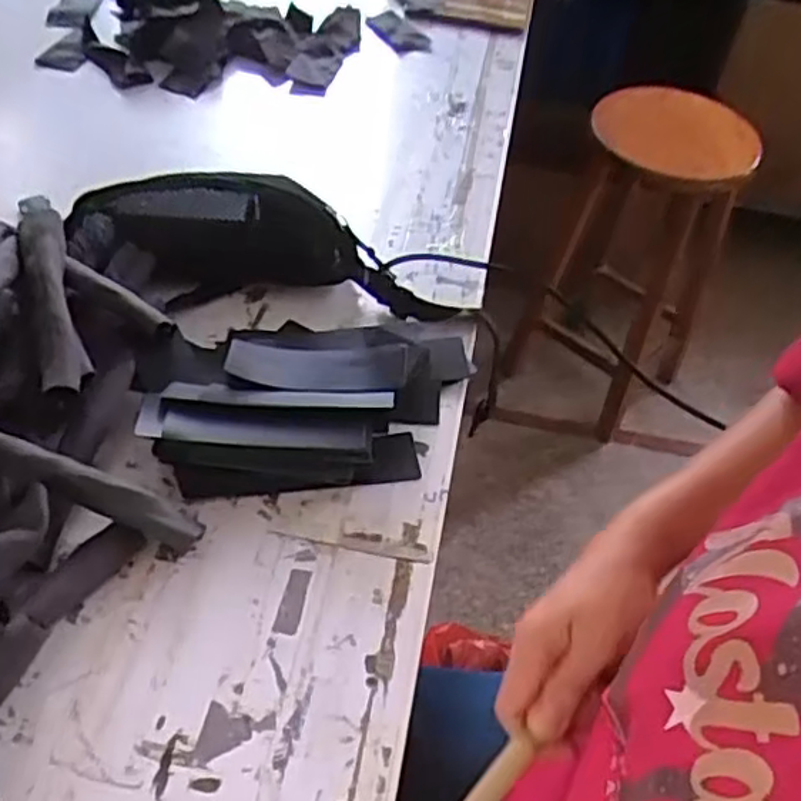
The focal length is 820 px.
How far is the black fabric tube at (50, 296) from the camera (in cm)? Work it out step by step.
Edges: (36, 195), (69, 390)
Real span ≈ 15.8 cm
Apparent span = sqrt((69 - 36)^2 + (390 - 195)^2) = 198 px
Distance = focal length * real span / apparent span = 820 * 15.8 / 198 = 65.4 cm
